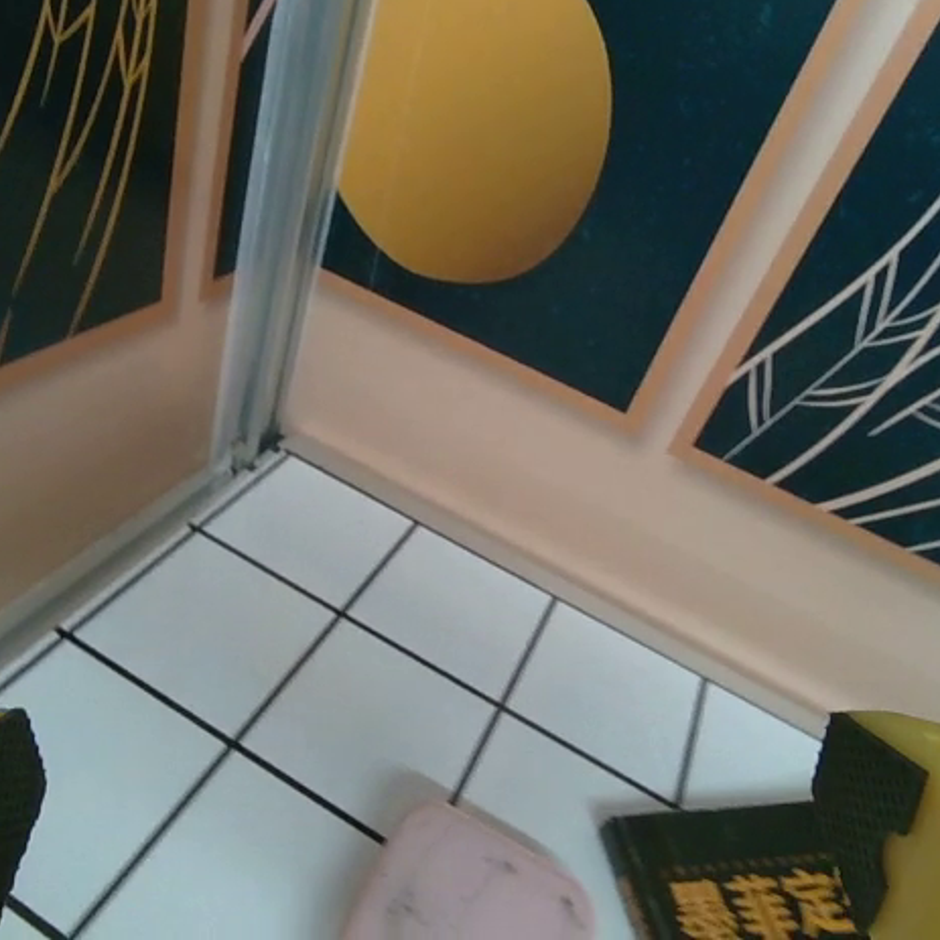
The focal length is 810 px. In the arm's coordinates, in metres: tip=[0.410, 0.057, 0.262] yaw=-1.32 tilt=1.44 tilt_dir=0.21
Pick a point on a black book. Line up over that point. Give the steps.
Black book: at (746, 904)
Spot straight below the gripper: below the image
Offset right in the image ~ 0.216 m
Offset up in the image ~ 0.121 m
Image right, in the arm's axes = (cos(yaw), sin(yaw)) = (cos(-1.32), sin(-1.32)) = (0.248, -0.969)
Image up, in the arm's axes = (-sin(yaw), cos(yaw)) = (0.969, 0.248)
Move = offset right * image right + offset up * image up = 0.216 * (0.248, -0.969) + 0.121 * (0.969, 0.248) = (0.171, -0.179) m
New position = tip + move = (0.410, 0.057) + (0.171, -0.179) = (0.581, -0.122) m
Length of the move = sqrt(0.171**2 + (-0.179)**2) = 0.248 m
Already lined up (within 0.02 m)? 0.248 >= 0.02, so no
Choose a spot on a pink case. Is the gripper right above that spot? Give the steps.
Pink case: at (474, 890)
Spot straight below the gripper: below the image
Offset right in the image ~ 0.085 m
Offset up in the image ~ 0.104 m
Image right, in the arm's axes = (cos(yaw), sin(yaw)) = (cos(-1.32), sin(-1.32)) = (0.248, -0.969)
Image up, in the arm's axes = (-sin(yaw), cos(yaw)) = (0.969, 0.248)
Move = offset right * image right + offset up * image up = 0.085 * (0.248, -0.969) + 0.104 * (0.969, 0.248) = (0.122, -0.057) m
New position = tip + move = (0.410, 0.057) + (0.122, -0.057) = (0.532, 0.000) m
Length of the move = sqrt(0.122**2 + (-0.057)**2) = 0.135 m
Lined up (within 0.02 m)? 0.135 >= 0.02, so no
